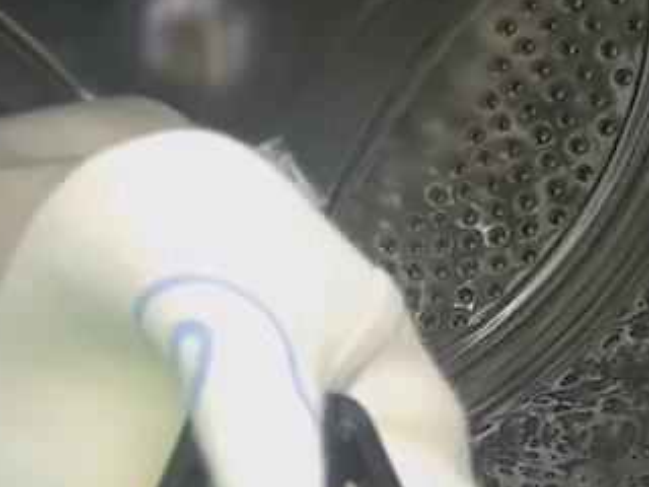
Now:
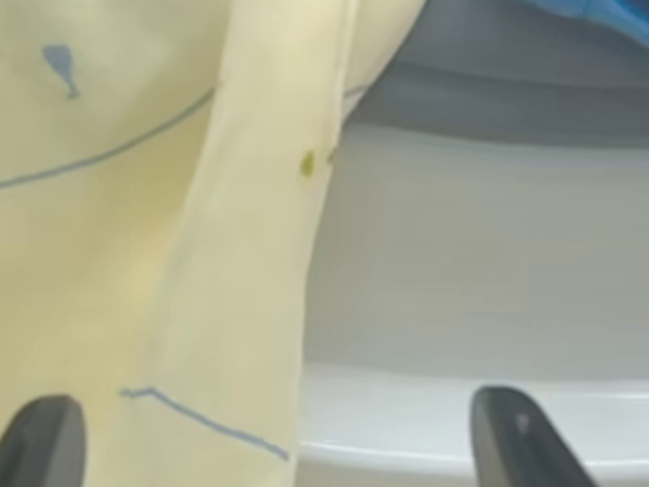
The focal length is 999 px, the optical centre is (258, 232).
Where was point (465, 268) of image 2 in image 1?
out of view
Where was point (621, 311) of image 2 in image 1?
out of view
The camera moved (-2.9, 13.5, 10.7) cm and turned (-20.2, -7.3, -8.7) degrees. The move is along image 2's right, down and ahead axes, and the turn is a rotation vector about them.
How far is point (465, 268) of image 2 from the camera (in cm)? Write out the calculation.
Match in image 1: out of view, so can't triangulate
Depth by eye ~ 18.1 cm
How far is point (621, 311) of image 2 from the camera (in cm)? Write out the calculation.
Match in image 1: out of view, so can't triangulate
Depth by eye ~ 18.9 cm
